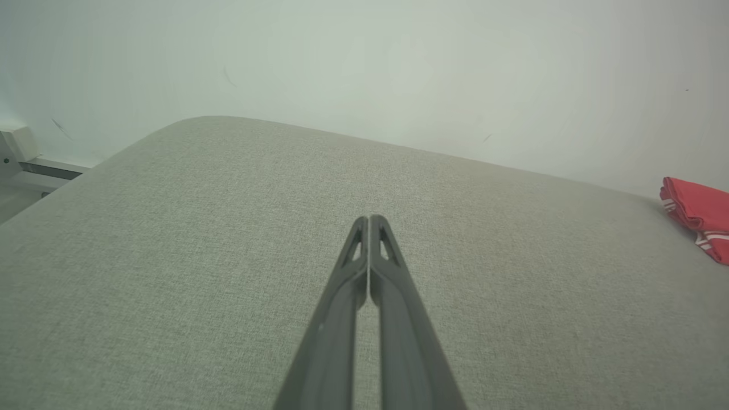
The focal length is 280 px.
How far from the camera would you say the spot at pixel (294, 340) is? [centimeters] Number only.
18.6
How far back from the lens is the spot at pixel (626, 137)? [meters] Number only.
0.607
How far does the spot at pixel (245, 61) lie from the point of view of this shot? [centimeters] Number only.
56.2
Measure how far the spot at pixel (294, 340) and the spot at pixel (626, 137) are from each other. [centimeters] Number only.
81.6
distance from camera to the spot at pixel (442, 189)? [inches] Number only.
13.8
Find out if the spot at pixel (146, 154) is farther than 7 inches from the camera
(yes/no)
yes
